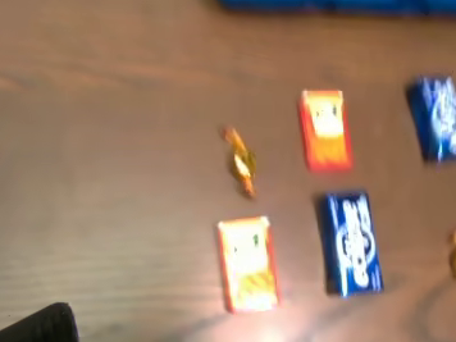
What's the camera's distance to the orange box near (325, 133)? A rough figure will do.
Around 36 cm.
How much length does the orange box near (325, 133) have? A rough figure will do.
Around 7 cm.
